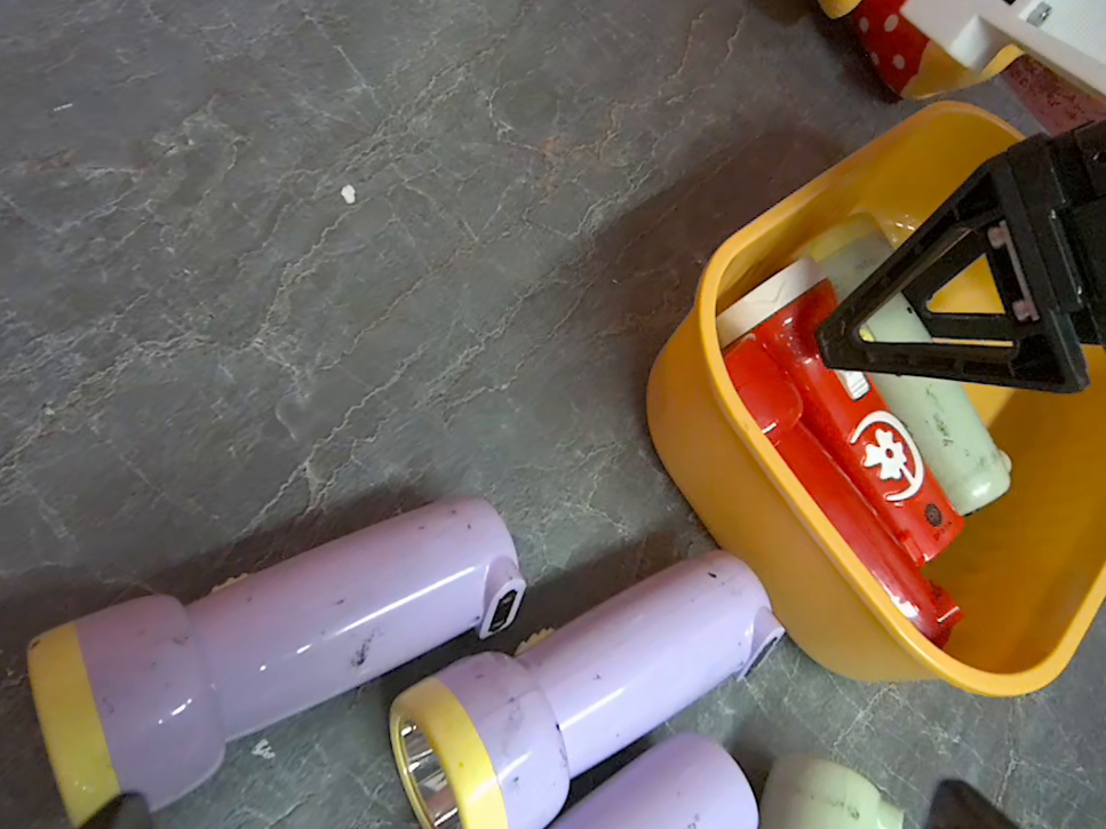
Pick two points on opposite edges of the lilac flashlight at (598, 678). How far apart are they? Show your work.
True span ≈ 12.0 cm
Endpoints: (411, 803), (753, 575)
Span in the image = √((753 - 411)² + (803 - 575)²) = 411 px
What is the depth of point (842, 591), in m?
0.238
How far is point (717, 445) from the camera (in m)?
0.256
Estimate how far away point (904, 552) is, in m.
0.275
